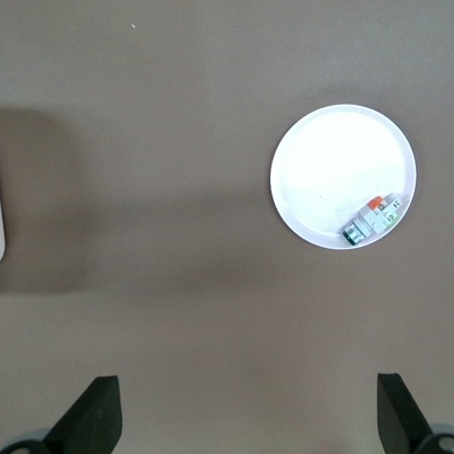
Tell me how much farther the gripper must advance to line up with the white plate @ x=344, y=156. -> approx. 41 cm
Going by the picture from the wrist, should the gripper shift up or shift down to point at the white plate @ x=344, y=156? -> up
Relative to the hand, does the white plate @ x=344, y=156 fall on the left or right? -> right
